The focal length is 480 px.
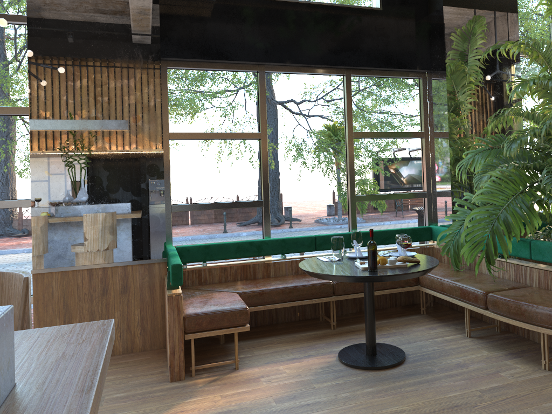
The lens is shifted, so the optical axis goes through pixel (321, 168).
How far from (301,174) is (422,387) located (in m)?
2.53

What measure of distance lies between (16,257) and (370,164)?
353 centimetres

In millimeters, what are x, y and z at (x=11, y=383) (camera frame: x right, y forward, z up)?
(-577, 891, -400)

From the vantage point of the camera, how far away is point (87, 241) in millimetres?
3995

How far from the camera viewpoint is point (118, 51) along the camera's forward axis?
13.5 ft

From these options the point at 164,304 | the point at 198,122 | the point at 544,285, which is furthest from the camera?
the point at 198,122

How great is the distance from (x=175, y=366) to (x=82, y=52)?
105 inches

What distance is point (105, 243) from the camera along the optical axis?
13.3 feet

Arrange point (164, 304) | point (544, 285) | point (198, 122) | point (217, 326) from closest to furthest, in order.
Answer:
point (217, 326), point (544, 285), point (164, 304), point (198, 122)

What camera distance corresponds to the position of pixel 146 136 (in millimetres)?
4180

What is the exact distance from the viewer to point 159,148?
4.21 metres

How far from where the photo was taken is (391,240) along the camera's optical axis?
17.1 feet

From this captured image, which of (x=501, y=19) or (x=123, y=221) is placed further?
(x=501, y=19)

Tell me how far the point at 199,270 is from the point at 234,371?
119cm

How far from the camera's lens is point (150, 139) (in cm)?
419

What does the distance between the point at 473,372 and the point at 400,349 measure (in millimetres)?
629

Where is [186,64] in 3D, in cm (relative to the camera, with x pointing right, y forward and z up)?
(-132, 469, 102)

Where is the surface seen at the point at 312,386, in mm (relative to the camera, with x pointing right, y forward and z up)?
(-61, 3280, -1494)

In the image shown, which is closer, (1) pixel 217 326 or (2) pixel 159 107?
(1) pixel 217 326

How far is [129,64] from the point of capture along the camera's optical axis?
415cm

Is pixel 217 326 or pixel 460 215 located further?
pixel 460 215

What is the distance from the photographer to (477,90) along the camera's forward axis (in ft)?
17.7

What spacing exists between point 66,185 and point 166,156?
0.93m
